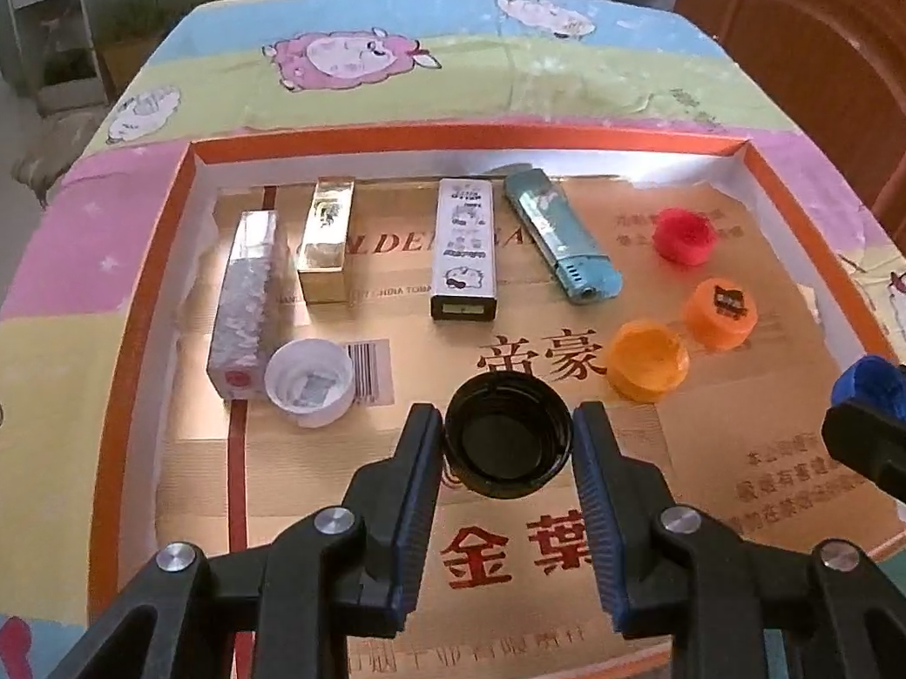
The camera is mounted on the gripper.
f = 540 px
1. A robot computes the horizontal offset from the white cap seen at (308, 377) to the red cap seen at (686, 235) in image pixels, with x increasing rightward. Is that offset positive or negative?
positive
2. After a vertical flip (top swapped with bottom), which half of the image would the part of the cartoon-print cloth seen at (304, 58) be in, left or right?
left
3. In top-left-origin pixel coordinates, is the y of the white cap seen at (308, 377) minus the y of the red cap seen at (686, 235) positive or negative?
positive
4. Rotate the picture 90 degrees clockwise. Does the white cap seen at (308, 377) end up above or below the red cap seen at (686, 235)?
above
